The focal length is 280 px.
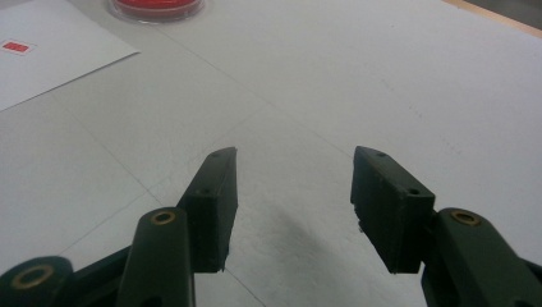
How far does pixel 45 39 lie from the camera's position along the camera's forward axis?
19.5 centimetres

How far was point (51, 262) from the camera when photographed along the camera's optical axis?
55 mm

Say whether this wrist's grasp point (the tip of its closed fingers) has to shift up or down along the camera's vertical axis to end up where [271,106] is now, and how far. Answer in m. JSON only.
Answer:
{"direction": "up", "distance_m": 0.037}

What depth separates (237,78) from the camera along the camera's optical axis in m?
0.194

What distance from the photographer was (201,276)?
114mm

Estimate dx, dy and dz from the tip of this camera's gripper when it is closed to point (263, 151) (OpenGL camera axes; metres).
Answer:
(-0.013, 0.007, -0.046)

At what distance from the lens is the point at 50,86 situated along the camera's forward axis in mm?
168

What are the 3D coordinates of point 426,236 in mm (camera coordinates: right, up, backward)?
(39, -21, -70)

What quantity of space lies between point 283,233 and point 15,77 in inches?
7.35

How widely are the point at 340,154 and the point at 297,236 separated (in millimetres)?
58

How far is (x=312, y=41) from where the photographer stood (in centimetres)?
23.6

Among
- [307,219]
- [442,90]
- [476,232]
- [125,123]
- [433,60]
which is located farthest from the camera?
[433,60]

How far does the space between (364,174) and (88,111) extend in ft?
0.511

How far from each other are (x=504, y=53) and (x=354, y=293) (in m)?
0.286

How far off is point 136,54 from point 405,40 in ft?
0.764

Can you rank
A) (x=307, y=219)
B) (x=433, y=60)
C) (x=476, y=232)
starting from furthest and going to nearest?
(x=433, y=60), (x=307, y=219), (x=476, y=232)

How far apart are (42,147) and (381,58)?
0.796ft

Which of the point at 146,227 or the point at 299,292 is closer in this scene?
the point at 146,227

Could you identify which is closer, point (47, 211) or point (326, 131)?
point (47, 211)

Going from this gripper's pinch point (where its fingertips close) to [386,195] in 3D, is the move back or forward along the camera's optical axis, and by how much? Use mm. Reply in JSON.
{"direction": "back", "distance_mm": 35}

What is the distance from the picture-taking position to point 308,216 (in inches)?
5.38

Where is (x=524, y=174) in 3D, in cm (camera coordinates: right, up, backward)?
(15.9, -1.3, -17.2)

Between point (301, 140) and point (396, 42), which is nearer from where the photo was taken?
point (301, 140)

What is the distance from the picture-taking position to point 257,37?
9.03 inches

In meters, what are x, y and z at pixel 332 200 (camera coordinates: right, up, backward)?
(0.032, -0.024, -0.144)

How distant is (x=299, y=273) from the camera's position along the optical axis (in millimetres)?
120

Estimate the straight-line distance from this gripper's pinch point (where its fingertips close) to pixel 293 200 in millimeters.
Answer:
34
